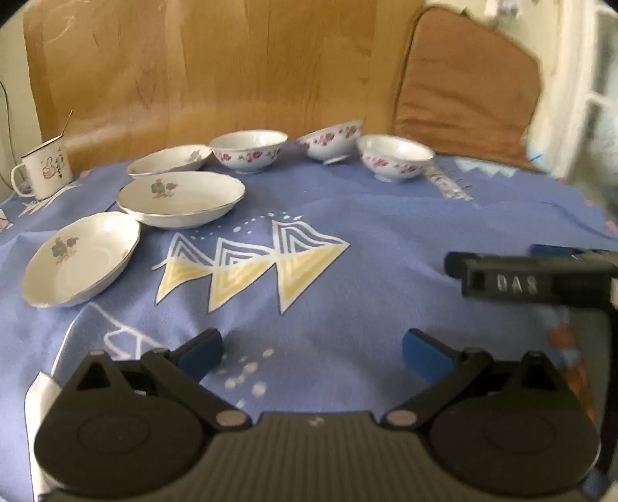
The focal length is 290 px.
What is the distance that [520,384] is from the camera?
0.060 metres

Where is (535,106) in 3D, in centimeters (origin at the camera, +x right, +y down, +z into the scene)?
(56.2, -40.5, 49.0)

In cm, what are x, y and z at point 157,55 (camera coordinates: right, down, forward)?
(-27.0, -35.6, 33.6)

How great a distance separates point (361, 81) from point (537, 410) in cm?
54.1

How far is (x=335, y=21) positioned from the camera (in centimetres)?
36.0

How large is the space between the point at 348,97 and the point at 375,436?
1.749ft

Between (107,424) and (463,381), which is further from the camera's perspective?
(463,381)

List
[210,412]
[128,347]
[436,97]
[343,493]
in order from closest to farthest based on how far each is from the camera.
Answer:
[343,493]
[210,412]
[128,347]
[436,97]

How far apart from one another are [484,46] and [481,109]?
0.489ft

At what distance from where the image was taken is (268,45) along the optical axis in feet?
1.232

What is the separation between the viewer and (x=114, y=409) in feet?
0.168

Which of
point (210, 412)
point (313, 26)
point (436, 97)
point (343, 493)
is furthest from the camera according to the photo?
point (436, 97)

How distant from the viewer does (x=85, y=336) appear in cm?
12.8

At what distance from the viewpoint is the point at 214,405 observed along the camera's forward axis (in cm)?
6.3

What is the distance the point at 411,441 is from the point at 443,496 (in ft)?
0.050

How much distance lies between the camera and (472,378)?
0.068 metres

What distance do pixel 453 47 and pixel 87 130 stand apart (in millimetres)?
724

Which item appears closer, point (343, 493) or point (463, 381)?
point (343, 493)

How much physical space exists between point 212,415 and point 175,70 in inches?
20.75

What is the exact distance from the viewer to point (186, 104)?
409 mm

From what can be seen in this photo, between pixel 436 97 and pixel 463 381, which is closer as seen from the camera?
pixel 463 381

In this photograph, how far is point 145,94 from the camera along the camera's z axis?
0.378 m

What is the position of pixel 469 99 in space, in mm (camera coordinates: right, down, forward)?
(316, -340, 460)
